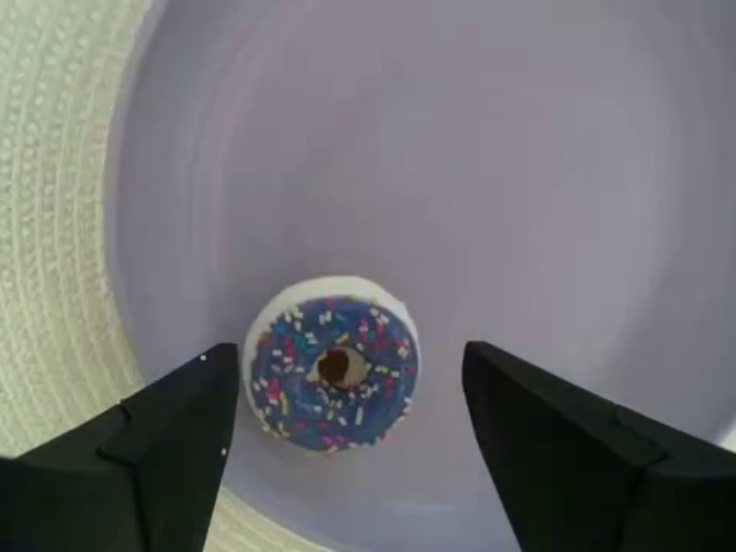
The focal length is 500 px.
> How far is the purple plate at column 508, row 169 from the fingertips, broken down into sideways, up-down and forward-back?
A: 4.6 cm to the right, then 3.7 cm up, then 4.8 cm forward
B: 4.6 cm to the right, then 3.7 cm down, then 4.8 cm forward
C: 4.6 cm to the left, then 3.7 cm down, then 4.8 cm forward
D: 4.6 cm to the left, then 3.7 cm up, then 4.8 cm forward
A
> Along the gripper's forward direction, how far do the fingertips have left to the tiny donut at column 331, row 364?
1.8 cm
> From the jaws, how far left or right is the tiny donut at column 331, row 364?
0.5 cm to the left
